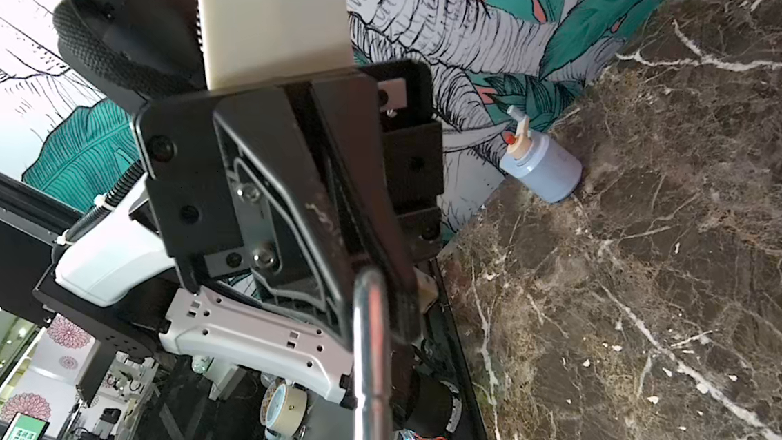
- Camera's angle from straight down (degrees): 68
